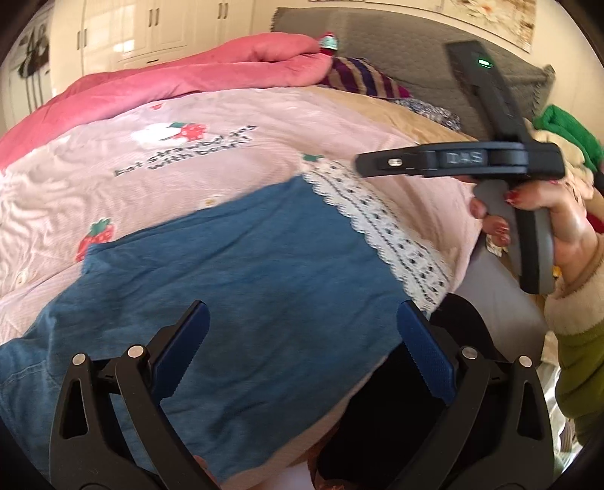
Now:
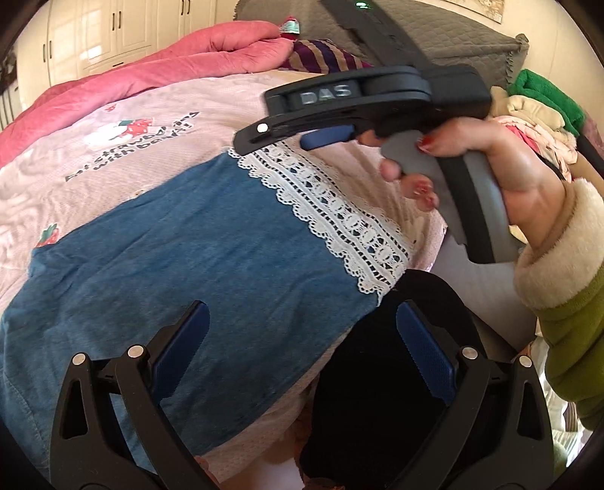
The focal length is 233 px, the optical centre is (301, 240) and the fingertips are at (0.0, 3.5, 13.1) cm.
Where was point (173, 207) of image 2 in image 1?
[258, 224]
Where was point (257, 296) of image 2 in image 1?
[339, 309]
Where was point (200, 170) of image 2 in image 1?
[277, 190]
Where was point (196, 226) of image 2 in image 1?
[285, 245]
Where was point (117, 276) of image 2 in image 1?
[205, 284]
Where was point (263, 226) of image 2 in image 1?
[344, 250]
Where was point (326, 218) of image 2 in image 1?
[391, 247]
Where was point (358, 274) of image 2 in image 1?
[413, 295]
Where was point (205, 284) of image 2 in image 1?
[296, 297]
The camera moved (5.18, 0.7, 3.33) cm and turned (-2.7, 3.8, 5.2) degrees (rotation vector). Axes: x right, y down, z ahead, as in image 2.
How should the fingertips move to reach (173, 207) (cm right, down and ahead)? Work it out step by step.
Match in image 1: (258, 224)
Lens distortion: too large to triangulate
Depth ≈ 17.7 cm
Right of the camera ≈ -11.0 cm
Down from the camera ≈ -2.8 cm
From the fingertips = (right, down, depth) - fingertips = (-11.0, -2.8, 17.7) - (0.0, 3.5, 13.1) = (-11.0, -6.3, 4.6) cm
Between the fingers? no
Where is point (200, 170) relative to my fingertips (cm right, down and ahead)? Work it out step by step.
Match in image 1: (277, 190)
Lens distortion: too large to triangulate
Depth ≈ 20.1 cm
Right of the camera ≈ -9.7 cm
Down from the camera ≈ -6.7 cm
From the fingertips = (right, down, depth) - fingertips = (-9.7, -6.7, 20.1) - (0.0, 3.5, 13.1) = (-9.7, -10.2, 7.0) cm
Between the fingers? no
